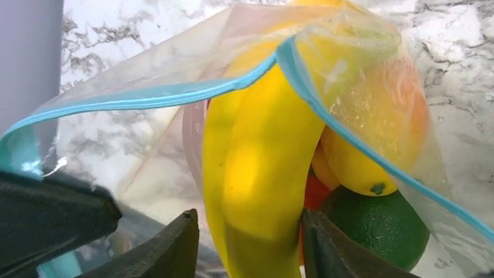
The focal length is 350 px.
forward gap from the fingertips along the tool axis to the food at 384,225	0.008 m.
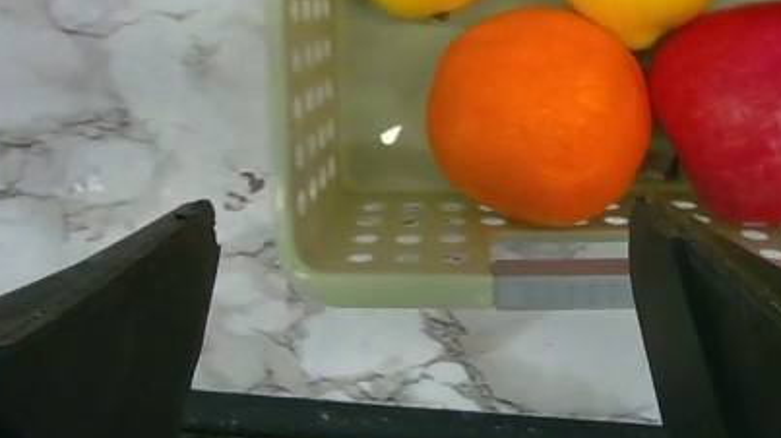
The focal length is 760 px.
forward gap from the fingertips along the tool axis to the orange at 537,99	0.072 m.
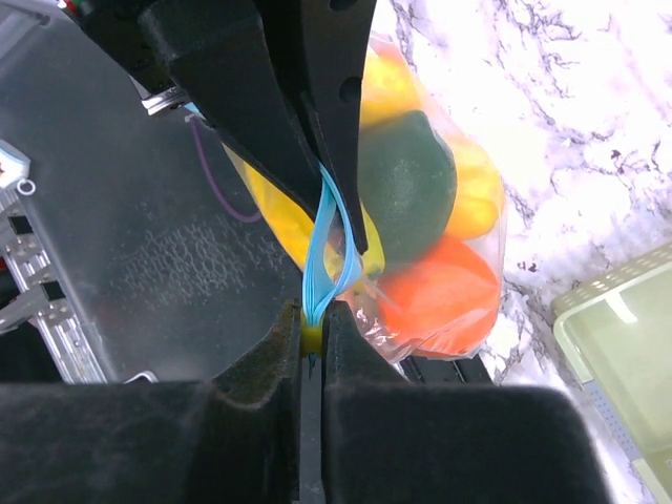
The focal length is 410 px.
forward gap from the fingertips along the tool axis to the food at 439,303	0.037 m.
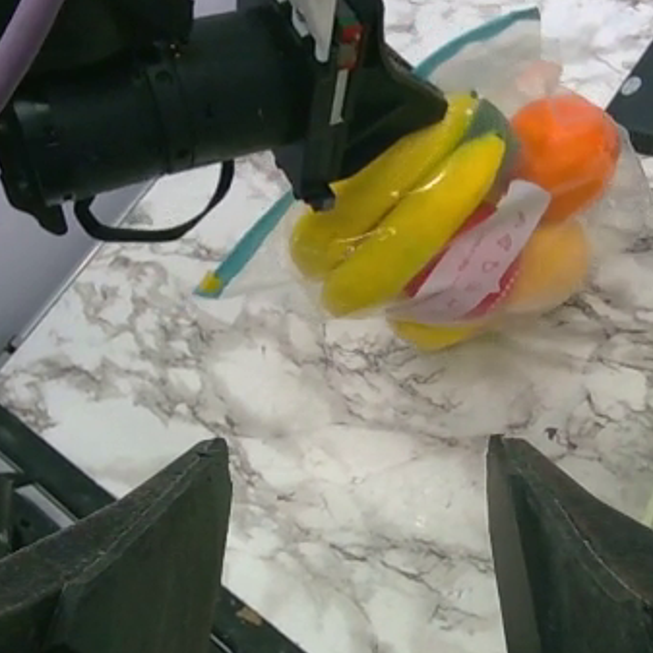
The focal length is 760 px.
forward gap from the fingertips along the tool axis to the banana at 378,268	0.210 m.
